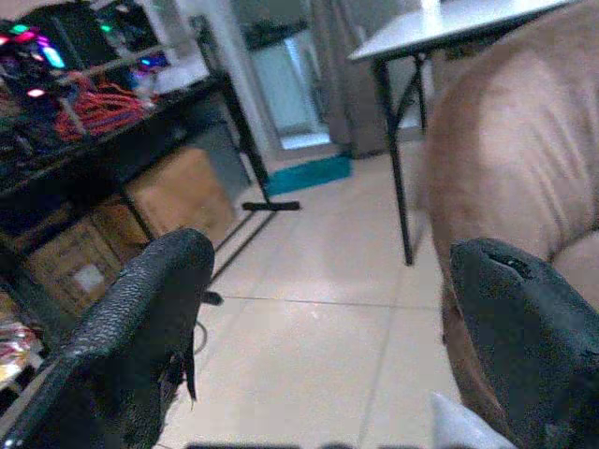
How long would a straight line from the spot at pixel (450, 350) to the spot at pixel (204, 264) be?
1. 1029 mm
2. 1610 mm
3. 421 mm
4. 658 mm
4. 658 mm
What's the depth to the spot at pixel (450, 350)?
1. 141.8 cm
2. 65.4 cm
2. 65.4 cm
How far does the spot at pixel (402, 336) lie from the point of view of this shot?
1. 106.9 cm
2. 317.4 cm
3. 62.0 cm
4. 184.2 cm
1. 106.9 cm
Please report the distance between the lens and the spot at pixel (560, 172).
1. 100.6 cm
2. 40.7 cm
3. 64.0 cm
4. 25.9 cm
3. 64.0 cm
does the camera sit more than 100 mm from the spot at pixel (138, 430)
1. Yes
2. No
2. No
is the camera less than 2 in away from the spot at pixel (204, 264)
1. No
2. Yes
1. No
